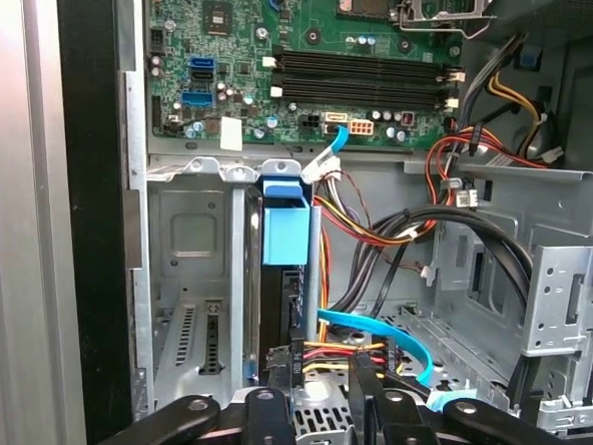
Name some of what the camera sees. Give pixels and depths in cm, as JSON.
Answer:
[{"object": "disk", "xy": [282, 235], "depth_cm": 18.5}, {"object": "motherboard", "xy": [271, 49], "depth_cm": 28.7}]

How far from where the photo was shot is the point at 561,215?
0.778ft

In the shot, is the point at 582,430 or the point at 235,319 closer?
the point at 235,319

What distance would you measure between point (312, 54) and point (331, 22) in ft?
0.103

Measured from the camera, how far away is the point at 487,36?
0.334 m

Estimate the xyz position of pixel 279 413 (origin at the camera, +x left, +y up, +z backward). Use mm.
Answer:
(4, -47, -97)

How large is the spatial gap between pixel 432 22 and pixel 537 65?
4.63 inches

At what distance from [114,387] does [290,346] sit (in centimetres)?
8.0

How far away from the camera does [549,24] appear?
30.2 cm

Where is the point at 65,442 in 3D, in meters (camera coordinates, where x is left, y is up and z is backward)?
(0.208, -0.198, -0.349)

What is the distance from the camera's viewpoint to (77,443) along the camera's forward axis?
0.351 meters

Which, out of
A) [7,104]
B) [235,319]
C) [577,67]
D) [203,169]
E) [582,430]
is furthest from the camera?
[577,67]

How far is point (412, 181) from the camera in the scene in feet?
1.187

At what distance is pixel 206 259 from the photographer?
1.116 ft

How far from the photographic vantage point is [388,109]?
32.7 cm

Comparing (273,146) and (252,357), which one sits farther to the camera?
(273,146)

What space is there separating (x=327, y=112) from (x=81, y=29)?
0.672 feet

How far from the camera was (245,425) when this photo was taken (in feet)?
0.306
